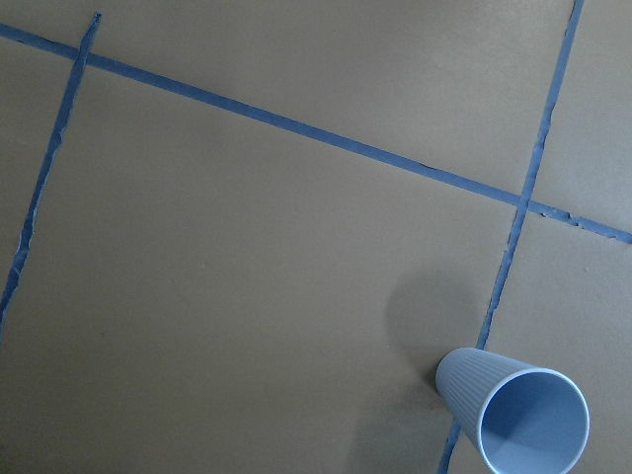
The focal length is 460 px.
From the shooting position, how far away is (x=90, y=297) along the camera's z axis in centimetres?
37.5

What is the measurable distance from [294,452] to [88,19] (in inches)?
15.78

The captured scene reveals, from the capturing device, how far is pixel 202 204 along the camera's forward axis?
38.5 cm

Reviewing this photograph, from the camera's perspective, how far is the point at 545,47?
1.384 feet

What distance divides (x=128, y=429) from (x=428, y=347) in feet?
0.871

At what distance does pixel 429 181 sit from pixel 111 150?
271mm

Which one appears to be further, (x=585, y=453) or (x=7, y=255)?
(x=585, y=453)

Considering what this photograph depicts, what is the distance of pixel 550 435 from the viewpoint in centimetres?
34.3

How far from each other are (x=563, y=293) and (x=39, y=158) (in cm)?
47.2

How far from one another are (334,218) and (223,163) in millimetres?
105

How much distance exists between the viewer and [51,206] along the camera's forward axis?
369 millimetres

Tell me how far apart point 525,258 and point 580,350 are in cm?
10.4

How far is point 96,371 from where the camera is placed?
37.7 cm

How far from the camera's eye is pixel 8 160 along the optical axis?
1.195ft

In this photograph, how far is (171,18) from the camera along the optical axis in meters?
0.378

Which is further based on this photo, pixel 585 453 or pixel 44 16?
pixel 585 453

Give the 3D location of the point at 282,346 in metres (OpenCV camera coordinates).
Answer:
(-0.029, 0.092, 0.396)

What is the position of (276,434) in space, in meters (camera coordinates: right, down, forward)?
(-0.035, 0.168, 0.397)

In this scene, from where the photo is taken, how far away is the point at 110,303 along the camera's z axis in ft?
1.236

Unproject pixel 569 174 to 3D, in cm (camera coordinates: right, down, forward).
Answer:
(23.6, -6.1, 42.8)

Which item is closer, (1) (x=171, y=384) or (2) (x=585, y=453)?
(1) (x=171, y=384)
